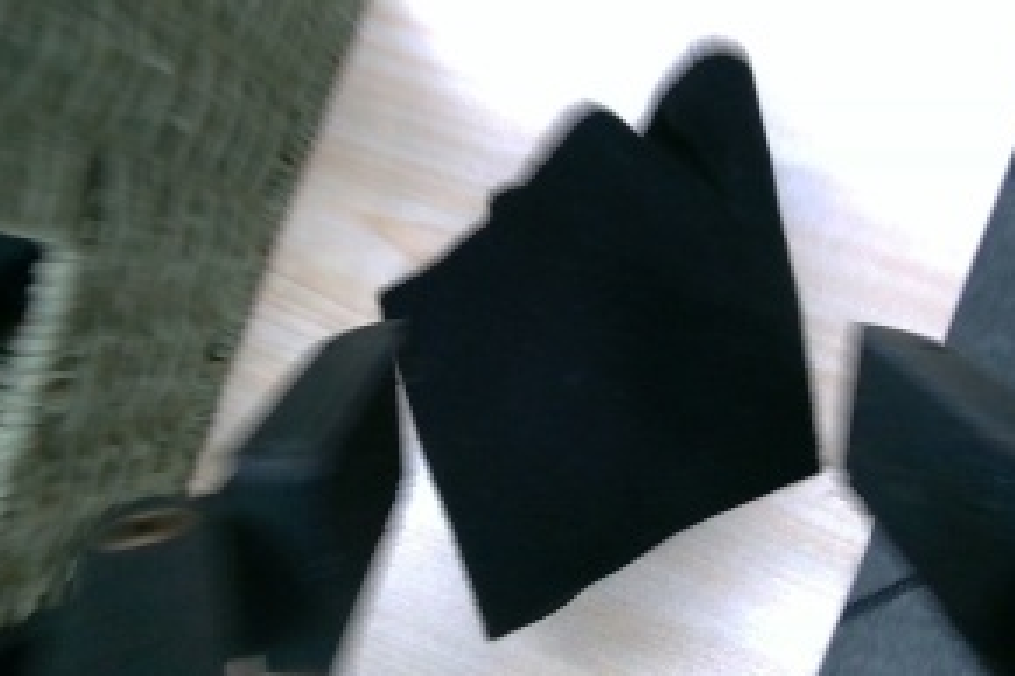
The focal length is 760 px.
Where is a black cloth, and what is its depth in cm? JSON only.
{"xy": [603, 355], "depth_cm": 18.9}
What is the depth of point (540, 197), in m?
0.190
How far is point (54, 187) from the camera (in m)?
0.122
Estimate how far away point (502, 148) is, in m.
0.193
